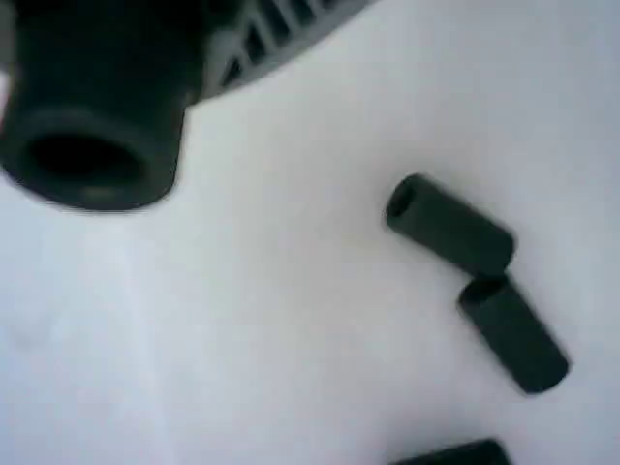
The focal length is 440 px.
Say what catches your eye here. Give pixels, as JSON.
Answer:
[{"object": "sleeve", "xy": [98, 136]}]

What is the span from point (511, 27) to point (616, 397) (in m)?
0.22

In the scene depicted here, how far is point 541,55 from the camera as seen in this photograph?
0.866 ft

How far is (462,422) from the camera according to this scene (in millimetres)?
242

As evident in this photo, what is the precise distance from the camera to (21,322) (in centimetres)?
28.9

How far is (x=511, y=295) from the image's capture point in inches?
9.20

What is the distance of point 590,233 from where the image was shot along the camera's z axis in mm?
246

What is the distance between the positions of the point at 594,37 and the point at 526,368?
0.20 m

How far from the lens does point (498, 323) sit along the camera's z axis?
0.766 ft

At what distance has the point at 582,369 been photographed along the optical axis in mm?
237

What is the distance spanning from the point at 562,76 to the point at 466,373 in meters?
0.18

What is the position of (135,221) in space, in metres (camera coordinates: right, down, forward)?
(-0.110, -0.003, 0.286)

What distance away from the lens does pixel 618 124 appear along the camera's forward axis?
252mm

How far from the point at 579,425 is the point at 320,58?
0.846ft

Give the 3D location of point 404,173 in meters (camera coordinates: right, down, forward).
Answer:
(0.060, -0.031, 0.264)
